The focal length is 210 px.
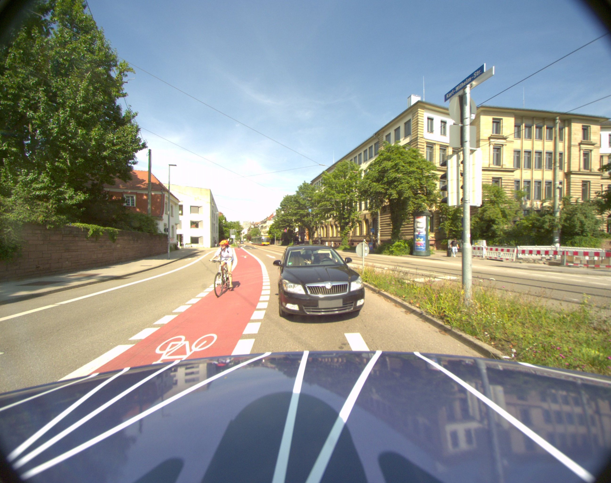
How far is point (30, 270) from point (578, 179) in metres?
57.1

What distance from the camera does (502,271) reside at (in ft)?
39.3

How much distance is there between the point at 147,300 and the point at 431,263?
1696cm

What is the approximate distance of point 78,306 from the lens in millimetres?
6111

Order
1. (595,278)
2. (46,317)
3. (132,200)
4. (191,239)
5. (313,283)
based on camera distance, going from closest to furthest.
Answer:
(313,283)
(46,317)
(595,278)
(132,200)
(191,239)

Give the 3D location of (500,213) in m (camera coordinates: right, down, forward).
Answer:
(19.24, -3.01, 21.33)

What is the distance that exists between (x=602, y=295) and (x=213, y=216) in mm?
58904

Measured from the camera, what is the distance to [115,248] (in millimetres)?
14928

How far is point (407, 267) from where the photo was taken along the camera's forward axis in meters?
13.1

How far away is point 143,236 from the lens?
64.2ft

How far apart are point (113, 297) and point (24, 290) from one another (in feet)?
12.2

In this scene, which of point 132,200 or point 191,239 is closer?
point 132,200

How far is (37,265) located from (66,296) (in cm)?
403

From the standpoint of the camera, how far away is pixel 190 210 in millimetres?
48344

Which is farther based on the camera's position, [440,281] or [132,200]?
[132,200]

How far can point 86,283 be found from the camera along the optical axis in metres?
9.08

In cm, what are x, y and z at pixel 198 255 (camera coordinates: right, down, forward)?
(-1307, 143, 2585)

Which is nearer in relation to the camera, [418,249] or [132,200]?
[418,249]

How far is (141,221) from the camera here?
20715 mm

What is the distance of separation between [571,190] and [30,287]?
55.3 metres

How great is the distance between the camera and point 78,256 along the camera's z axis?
11.5m

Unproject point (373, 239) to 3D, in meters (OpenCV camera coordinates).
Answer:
(11.63, -0.70, 37.08)

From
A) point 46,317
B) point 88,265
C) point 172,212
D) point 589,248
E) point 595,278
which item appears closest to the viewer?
point 46,317
